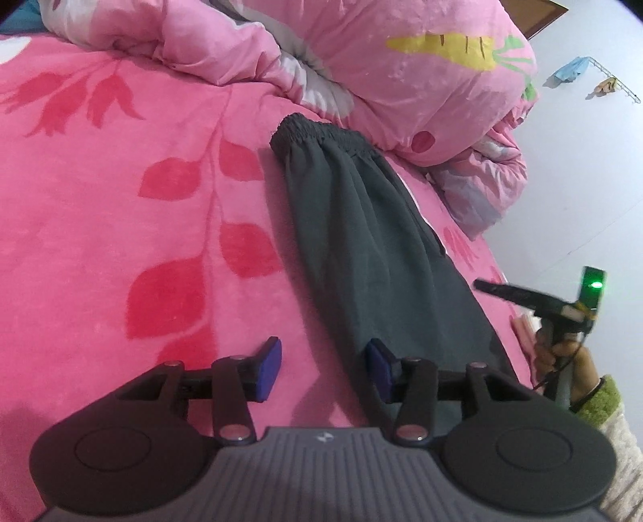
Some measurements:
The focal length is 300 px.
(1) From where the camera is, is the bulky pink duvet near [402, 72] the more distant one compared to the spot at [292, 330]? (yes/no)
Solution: yes
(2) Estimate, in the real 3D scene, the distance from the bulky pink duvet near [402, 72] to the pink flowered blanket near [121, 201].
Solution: 381mm
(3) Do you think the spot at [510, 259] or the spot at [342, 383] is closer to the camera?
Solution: the spot at [342, 383]
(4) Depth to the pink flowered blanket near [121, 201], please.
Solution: 146mm
